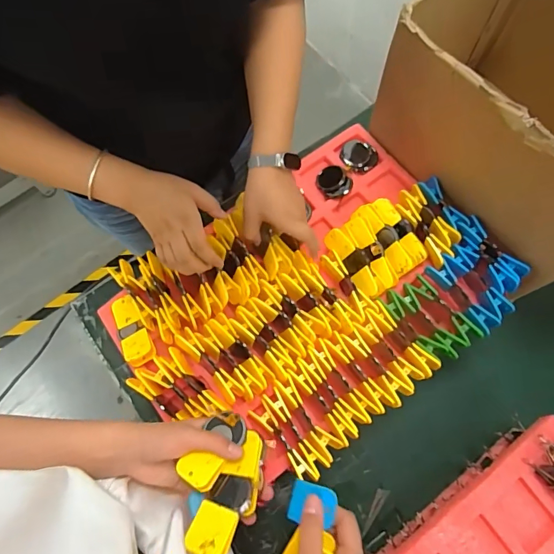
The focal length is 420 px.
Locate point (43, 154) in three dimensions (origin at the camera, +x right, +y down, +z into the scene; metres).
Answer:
(-0.263, -0.139, 0.469)

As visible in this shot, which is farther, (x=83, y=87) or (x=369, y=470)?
(x=369, y=470)

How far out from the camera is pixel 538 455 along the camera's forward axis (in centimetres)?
52.5

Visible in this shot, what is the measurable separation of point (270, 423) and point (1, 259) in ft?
4.843

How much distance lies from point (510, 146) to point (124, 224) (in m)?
0.597

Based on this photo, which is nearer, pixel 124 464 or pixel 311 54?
pixel 124 464

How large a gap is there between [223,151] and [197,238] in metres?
0.240

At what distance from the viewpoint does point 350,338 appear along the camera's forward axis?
54.9cm

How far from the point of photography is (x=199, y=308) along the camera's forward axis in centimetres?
55.7

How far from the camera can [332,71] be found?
180.0 centimetres

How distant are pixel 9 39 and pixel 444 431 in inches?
28.48

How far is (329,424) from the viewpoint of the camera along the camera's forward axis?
21.02 inches

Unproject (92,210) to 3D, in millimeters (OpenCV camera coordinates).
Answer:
(-316, -113, 716)

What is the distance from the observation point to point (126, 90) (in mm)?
482

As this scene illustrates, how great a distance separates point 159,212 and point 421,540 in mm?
481

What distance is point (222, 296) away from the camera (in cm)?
56.8

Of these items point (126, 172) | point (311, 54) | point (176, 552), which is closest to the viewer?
point (176, 552)

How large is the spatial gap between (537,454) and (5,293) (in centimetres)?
164.4

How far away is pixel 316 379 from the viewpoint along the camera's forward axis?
527 mm

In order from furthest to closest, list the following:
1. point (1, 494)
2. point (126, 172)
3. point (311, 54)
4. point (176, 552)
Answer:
point (311, 54) > point (126, 172) > point (176, 552) > point (1, 494)

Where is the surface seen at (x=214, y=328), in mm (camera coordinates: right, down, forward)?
(-82, 66, 546)

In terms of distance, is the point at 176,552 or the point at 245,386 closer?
the point at 176,552

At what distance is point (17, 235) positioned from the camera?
1568 mm
